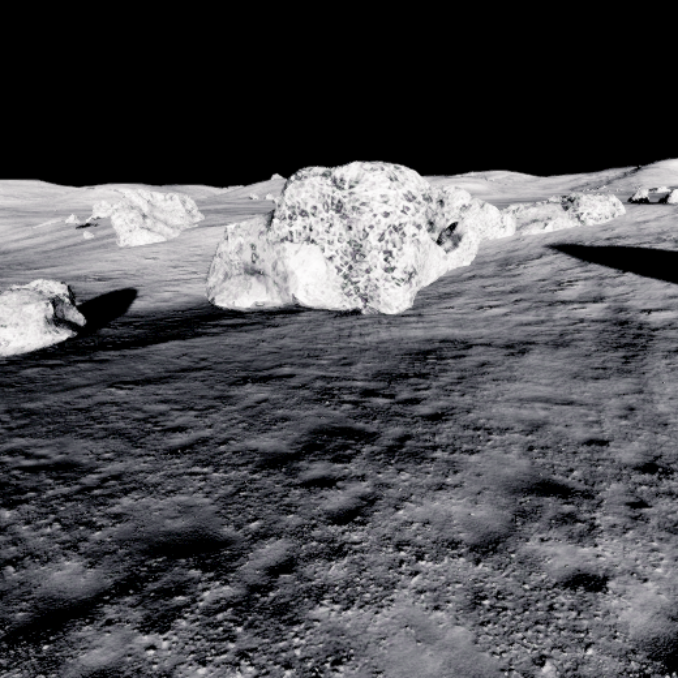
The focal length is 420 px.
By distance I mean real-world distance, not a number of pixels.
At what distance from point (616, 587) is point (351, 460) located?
14.5ft

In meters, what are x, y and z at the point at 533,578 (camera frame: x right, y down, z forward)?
(2.54, 3.12, 5.56)

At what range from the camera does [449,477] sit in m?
7.70

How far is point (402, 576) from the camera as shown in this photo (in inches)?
220

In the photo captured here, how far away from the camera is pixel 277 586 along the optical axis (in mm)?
5449

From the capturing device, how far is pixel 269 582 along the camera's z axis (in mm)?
5509

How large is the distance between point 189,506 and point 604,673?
587cm

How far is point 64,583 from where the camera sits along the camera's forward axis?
5.51 m

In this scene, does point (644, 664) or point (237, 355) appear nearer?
point (644, 664)

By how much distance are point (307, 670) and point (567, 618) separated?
3072 millimetres

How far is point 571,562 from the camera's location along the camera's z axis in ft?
19.1

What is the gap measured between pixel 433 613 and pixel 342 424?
5.04 m

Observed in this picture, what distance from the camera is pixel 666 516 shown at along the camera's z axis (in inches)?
263

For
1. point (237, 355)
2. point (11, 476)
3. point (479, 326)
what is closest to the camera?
point (11, 476)

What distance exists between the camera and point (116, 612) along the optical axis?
5.10 metres

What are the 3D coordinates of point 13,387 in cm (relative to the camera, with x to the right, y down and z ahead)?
(-1012, 151, 1288)

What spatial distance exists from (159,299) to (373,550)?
33029 mm

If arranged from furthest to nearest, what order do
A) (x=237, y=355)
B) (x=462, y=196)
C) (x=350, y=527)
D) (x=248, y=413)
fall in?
1. (x=462, y=196)
2. (x=237, y=355)
3. (x=248, y=413)
4. (x=350, y=527)

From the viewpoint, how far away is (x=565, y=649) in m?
4.65

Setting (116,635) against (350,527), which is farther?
(350,527)

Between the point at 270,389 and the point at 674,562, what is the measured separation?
9231 millimetres

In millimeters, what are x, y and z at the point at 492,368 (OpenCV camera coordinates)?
(4780, 905, 13148)

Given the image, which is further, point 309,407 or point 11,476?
point 309,407
